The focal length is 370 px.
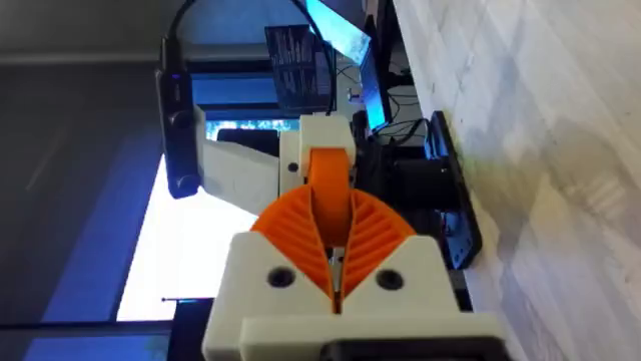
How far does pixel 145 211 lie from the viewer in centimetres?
242.5

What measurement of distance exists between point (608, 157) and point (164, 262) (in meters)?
2.418

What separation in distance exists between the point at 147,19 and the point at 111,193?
1.431 m

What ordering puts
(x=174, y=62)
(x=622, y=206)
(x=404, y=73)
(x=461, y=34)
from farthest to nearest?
(x=404, y=73)
(x=461, y=34)
(x=174, y=62)
(x=622, y=206)

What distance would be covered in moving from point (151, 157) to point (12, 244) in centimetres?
95.6

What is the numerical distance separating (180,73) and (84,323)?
226.3cm

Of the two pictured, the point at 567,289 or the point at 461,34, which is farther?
the point at 461,34

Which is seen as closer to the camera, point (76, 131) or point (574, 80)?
point (574, 80)

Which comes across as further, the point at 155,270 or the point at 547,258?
the point at 155,270

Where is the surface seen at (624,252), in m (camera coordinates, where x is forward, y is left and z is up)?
(0.193, -0.158, -0.041)

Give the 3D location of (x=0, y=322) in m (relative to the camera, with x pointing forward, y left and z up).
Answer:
(1.998, 1.770, -0.802)

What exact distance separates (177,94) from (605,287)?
12.89 inches

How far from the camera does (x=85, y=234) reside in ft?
7.563

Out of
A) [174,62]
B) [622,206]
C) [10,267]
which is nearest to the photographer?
[622,206]

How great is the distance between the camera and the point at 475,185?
388 millimetres

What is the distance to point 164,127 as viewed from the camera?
312 millimetres

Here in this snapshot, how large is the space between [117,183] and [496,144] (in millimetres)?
2712

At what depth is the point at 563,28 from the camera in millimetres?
244

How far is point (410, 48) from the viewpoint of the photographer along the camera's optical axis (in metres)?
0.690

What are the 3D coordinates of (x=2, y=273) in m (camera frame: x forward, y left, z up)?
(2.141, 1.887, -0.573)

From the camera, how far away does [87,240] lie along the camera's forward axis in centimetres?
228.5

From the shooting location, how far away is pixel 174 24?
0.289 meters

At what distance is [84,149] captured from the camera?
8.744ft
